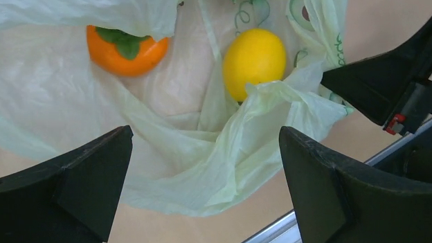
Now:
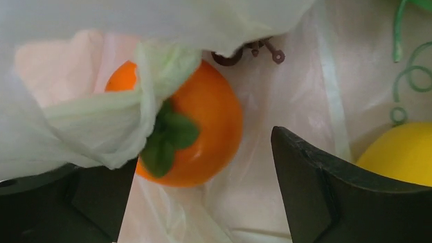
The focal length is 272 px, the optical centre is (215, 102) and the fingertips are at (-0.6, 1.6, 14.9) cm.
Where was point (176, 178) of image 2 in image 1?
[134, 66]
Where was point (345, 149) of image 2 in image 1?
[218, 53]
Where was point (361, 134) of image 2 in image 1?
[224, 45]
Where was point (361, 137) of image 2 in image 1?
[224, 46]
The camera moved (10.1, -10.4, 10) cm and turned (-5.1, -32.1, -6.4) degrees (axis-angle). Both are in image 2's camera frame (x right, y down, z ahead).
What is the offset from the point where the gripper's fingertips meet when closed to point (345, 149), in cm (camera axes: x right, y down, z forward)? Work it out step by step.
Match in image 1: (218, 53)
Lens distortion: small
With the camera's turn undone = (218, 53) rotated by (5.1, 32.1, 6.4) degrees = (401, 25)
Disparity in y = 25 - 149 = -124 px
Pixels from centre = 25 - 102 = -77 px
Depth = (focal length * move down - pixels from centre * move ahead) / disparity = (272 * (-10.4) - (-77) * 10) / (-124) = (-2828.8 - (-770)) / (-124) = -2058.8 / (-124) = 16.6 cm
Right of the camera = (x - centre x) * depth / focal length = (345 - 215) * 16.6 / 272 = 7.9 cm
Down from the camera = (y - centre y) * depth / focal length = (149 - 102) * 16.6 / 272 = 2.9 cm
From the fingertips = (right, down, depth) - fingertips = (7.9, 2.9, 16.6) - (-0.6, 1.6, 14.9) = (8.5, 1.3, 1.7) cm
If I closed now, would that point be between the fingertips? no
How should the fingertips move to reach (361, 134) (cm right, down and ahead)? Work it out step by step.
Match in image 1: (224, 45)
Lens distortion: small
With the camera's turn undone = (224, 45) rotated by (5.1, 32.1, 6.4) degrees = (411, 15)
Disparity in y = 15 - 134 = -119 px
Pixels from centre = 15 - 102 = -87 px
Depth = (focal length * move down - pixels from centre * move ahead) / disparity = (272 * (-10.4) - (-87) * 10) / (-119) = (-2828.8 - (-870)) / (-119) = -1958.8 / (-119) = 16.5 cm
Right of the camera = (x - centre x) * depth / focal length = (361 - 215) * 16.5 / 272 = 8.9 cm
Down from the camera = (y - centre y) * depth / focal length = (134 - 102) * 16.5 / 272 = 1.9 cm
From the fingertips = (right, down, depth) - fingertips = (8.9, 1.9, 16.5) - (-0.6, 1.6, 14.9) = (9.5, 0.3, 1.6) cm
If I closed now, would that point be between the fingertips? no
